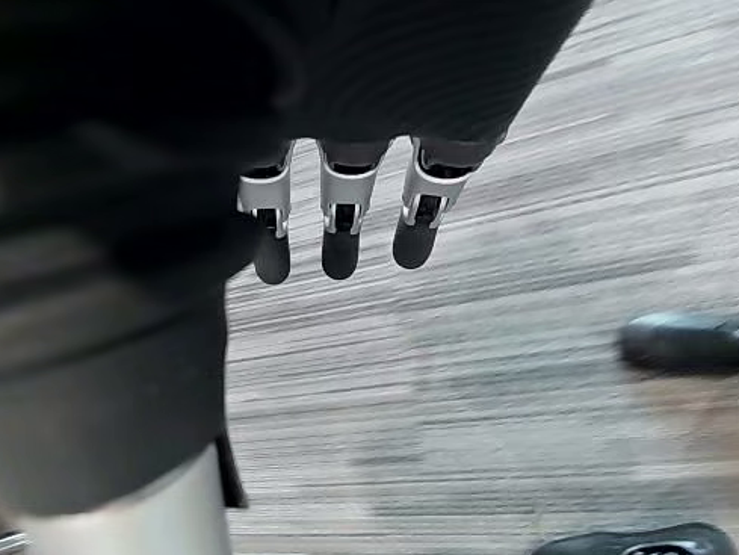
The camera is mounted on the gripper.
Query: Tell me how far into the scene pixel [575, 353] sits, measured from the camera.
a. 981 mm
b. 544 mm
c. 1769 mm
Result: b. 544 mm
Query: What's the 3D distance pixel [384, 401] to pixel [602, 182]?
a. 245 mm
b. 819 mm
c. 548 mm
d. 366 mm
Result: d. 366 mm
Query: How far back from the lens is pixel [700, 129]?
a. 551 mm
b. 93 mm
c. 305 mm
d. 168 mm
Result: a. 551 mm
Query: Camera distance of pixel [602, 182]?
a. 1036 mm
b. 1891 mm
c. 567 mm
d. 311 mm
Result: c. 567 mm
